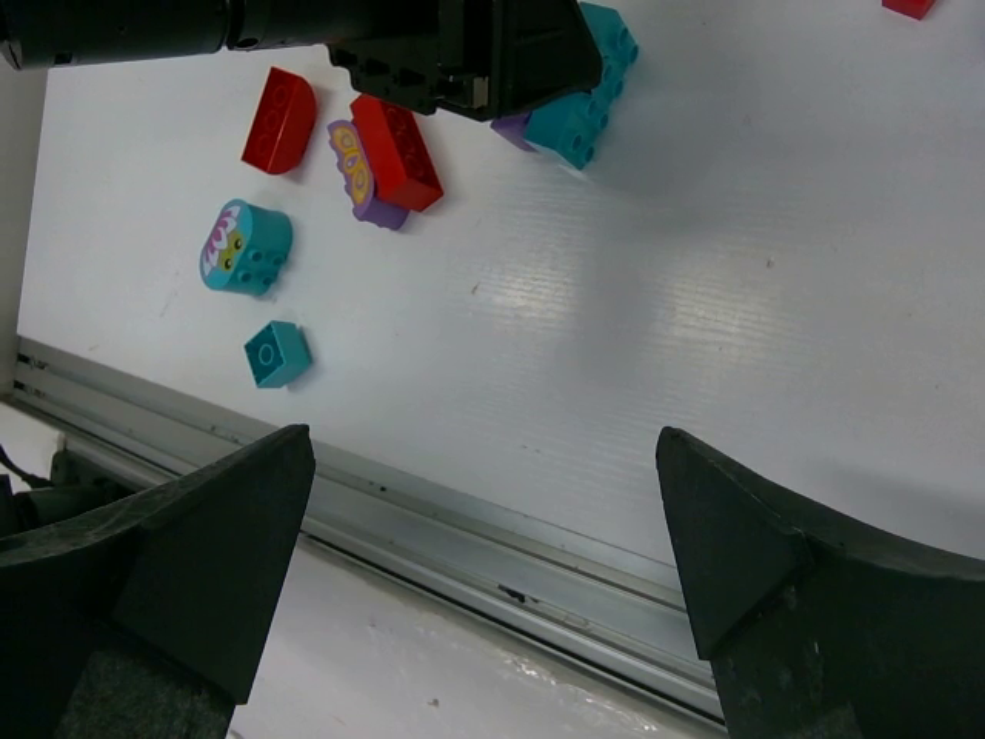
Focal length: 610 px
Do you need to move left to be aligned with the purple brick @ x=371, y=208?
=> Yes.
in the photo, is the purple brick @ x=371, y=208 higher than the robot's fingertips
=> Yes.
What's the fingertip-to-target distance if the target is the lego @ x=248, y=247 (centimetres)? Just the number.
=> 29.1
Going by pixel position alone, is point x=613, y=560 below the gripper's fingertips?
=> Yes.
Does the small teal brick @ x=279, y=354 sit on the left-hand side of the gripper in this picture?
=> Yes.
